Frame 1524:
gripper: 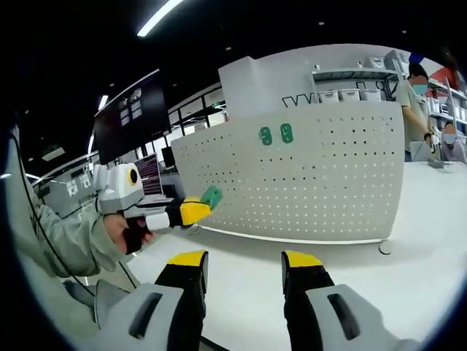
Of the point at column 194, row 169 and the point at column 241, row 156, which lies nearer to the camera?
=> point at column 241, row 156
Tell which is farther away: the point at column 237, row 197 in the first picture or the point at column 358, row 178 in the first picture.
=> point at column 237, row 197 in the first picture
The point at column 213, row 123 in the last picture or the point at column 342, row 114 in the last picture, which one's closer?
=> point at column 342, row 114 in the last picture
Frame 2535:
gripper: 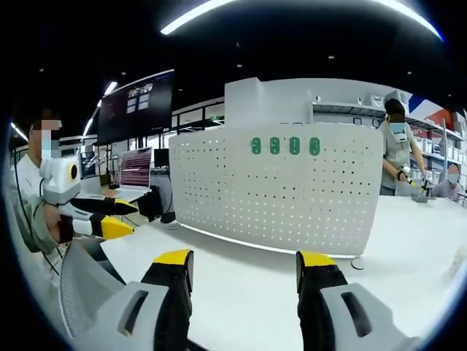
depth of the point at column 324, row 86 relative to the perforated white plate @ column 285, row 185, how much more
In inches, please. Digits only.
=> 71.9
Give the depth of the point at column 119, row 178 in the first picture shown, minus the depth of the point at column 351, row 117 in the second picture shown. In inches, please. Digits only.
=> -77.5
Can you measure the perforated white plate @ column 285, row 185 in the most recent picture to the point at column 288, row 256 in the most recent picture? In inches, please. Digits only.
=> 8.3
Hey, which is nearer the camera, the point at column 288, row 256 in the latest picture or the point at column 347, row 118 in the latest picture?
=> point at column 288, row 256 in the latest picture
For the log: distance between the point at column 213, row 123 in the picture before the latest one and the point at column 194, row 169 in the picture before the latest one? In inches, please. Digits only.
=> 146.1
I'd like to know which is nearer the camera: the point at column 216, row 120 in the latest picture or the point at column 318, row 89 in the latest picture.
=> point at column 318, row 89 in the latest picture
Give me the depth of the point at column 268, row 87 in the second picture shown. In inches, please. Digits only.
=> 105.2
